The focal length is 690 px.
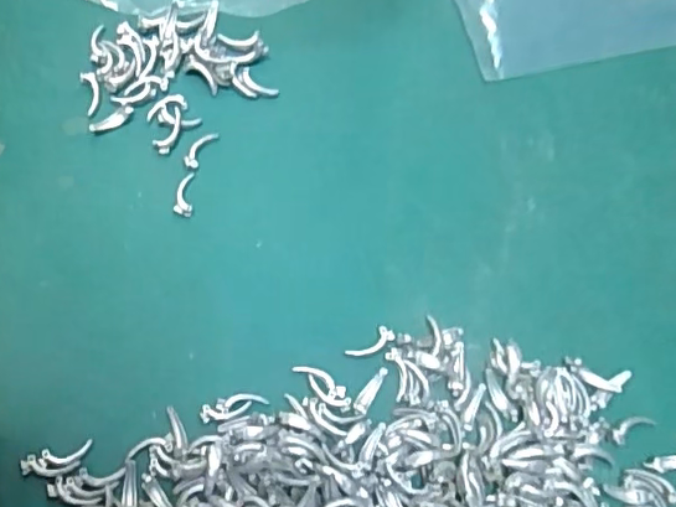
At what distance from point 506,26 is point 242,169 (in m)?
0.147

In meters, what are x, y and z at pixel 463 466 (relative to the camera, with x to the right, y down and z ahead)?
(0.044, 0.081, 0.276)

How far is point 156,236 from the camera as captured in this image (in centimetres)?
28.3

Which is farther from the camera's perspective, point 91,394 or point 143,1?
point 143,1

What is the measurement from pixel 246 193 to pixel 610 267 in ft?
0.515

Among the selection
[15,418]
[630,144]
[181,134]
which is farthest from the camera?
[630,144]

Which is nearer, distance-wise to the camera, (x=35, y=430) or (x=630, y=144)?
(x=35, y=430)

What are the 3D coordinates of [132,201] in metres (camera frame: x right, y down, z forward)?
(-0.088, -0.022, 0.285)

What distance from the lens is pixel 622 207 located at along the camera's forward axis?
1.113 ft

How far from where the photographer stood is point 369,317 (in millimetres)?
294

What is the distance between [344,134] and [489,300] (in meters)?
0.094

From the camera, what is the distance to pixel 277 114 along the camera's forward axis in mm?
315

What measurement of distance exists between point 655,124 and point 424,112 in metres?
0.105

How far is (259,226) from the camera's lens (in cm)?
29.6

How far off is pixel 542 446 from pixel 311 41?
196mm

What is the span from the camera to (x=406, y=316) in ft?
0.982

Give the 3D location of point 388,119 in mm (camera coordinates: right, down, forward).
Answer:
(19, -59, 326)

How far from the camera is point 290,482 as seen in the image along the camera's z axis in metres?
0.254

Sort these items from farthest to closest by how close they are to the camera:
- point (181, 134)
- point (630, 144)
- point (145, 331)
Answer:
point (630, 144) > point (181, 134) > point (145, 331)

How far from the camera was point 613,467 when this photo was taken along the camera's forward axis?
11.67 inches

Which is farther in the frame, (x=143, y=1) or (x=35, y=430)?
(x=143, y=1)

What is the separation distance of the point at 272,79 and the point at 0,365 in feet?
0.562

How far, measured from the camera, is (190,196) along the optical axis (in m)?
0.292
